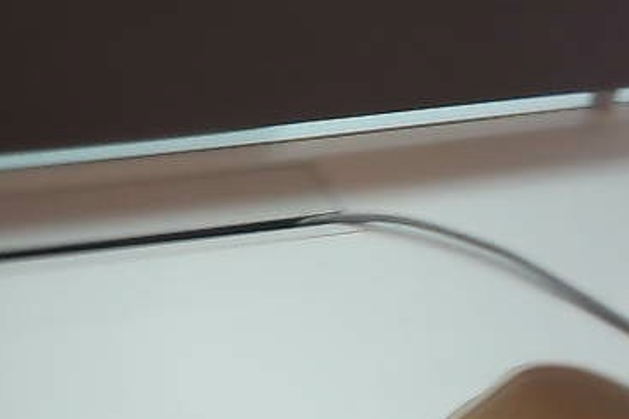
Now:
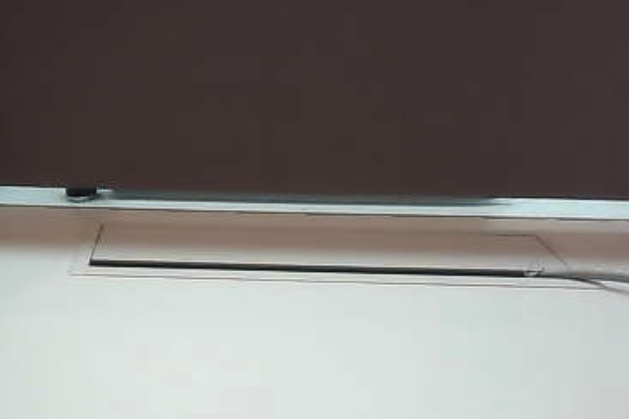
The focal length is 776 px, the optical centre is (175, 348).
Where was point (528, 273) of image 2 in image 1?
[301, 221]
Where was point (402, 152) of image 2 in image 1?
[173, 93]
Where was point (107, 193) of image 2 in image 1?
out of view
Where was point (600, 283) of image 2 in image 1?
[369, 225]
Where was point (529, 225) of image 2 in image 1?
[304, 149]
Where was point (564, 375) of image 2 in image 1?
[334, 348]
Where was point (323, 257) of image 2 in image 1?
[108, 225]
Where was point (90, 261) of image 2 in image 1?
out of view
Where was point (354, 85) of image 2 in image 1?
[113, 31]
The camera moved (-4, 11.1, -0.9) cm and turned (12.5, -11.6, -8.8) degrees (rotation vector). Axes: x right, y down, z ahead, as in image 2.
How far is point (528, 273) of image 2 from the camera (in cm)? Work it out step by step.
Match in image 1: (301, 221)
Lens distortion: small
Without the rotation = (301, 221) rotated by (-12.5, 11.6, 8.8) degrees = (474, 423)
Parallax in y = 423 − 273 = 150 px
Pixels from centre = 423 − 348 = 75 px
Depth = (focal length × move down − pixels from centre × move ahead) ÷ parallax = (776 × 11.1 − 75 × (-0.9)) ÷ 150 = (8613.6 − (-67.5)) ÷ 150 = 8681.1 ÷ 150 = 57.9 cm
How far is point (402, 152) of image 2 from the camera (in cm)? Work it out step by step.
Match in image 1: (173, 93)
Lens distortion: small
Without the rotation = (173, 93) rotated by (-12.5, 11.6, 8.8) degrees = (354, 281)
Parallax in y = 281 − 152 = 129 px
Pixels from centre = 281 − 348 = -67 px
Depth = (focal length × move down − pixels from centre × move ahead) ÷ parallax = (776 × 11.1 − (-67) × (-0.9)) ÷ 129 = (8613.6 − 60.3) ÷ 129 = 8553.3 ÷ 129 = 66.3 cm
